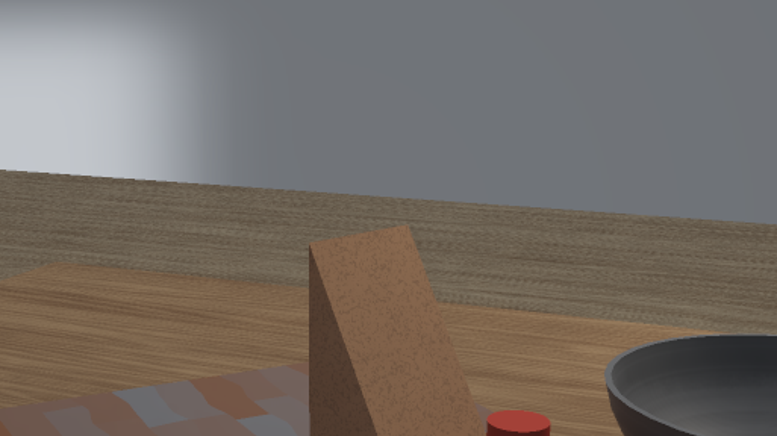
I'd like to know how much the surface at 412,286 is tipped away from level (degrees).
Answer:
60
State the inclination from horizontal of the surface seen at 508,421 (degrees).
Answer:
1
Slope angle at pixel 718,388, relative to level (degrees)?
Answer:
56
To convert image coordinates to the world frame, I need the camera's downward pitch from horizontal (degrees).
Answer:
11
